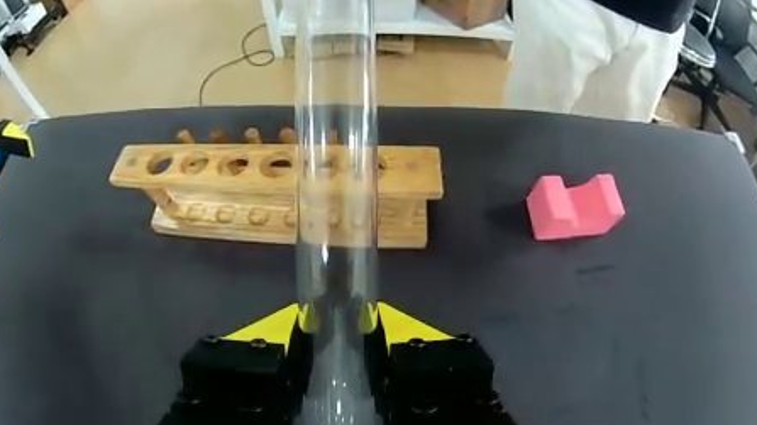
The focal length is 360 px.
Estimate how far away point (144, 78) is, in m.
1.689
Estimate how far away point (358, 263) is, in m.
0.095
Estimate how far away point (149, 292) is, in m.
0.264
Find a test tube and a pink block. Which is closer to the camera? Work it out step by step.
Test tube: pixel (334, 46), depth ≈ 9.7 cm
Pink block: pixel (586, 210), depth ≈ 26.0 cm
Compare the depths: 9.7 < 26.0
Closer to the camera: test tube
